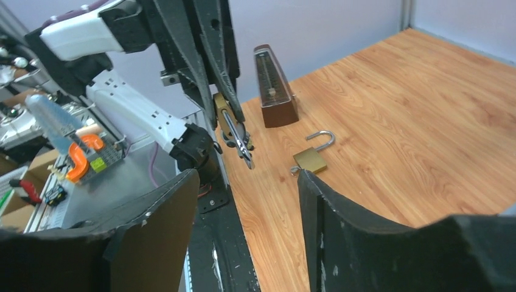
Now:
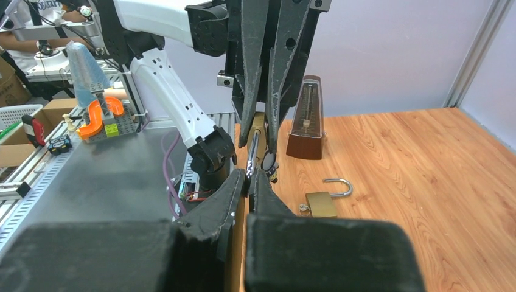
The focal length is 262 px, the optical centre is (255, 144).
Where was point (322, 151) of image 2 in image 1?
[298, 112]
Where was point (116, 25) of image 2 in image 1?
[56, 61]
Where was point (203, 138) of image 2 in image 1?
[179, 139]
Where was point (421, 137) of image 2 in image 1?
[384, 66]
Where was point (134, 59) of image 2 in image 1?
[87, 87]
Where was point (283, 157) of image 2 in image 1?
[264, 131]
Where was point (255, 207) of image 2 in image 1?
on the gripper
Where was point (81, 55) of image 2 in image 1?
[43, 106]
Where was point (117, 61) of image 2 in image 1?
[75, 95]
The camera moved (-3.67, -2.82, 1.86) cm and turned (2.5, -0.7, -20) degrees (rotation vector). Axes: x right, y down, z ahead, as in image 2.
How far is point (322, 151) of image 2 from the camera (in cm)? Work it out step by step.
Same point in image 1: (298, 112)
Lens distortion: small
Without the rotation = (298, 112) rotated by (-2.5, 0.7, 20) degrees = (307, 140)
Parallax in x = 307 - 322 = -15 px
Pixels from centre = 307 - 255 = 52 px
Depth = (focal length * move right - pixels from centre * move ahead) / parallax = (262 * (-3.67) - 52 * 1.86) / (-15) = (-961.54 - 96.72) / (-15) = -1058.26 / (-15) = 70.6 cm
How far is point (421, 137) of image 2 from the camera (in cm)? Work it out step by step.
Same point in image 1: (384, 66)
Lens distortion: small
Without the rotation = (384, 66) rotated by (-2.5, 0.7, 20) degrees = (404, 127)
Parallax in x = 404 - 421 = -17 px
Pixels from centre = 404 - 255 = 149 px
Depth = (focal length * move right - pixels from centre * move ahead) / parallax = (262 * (-3.67) - 149 * 1.86) / (-17) = (-961.54 - 277.14) / (-17) = -1238.68 / (-17) = 72.9 cm
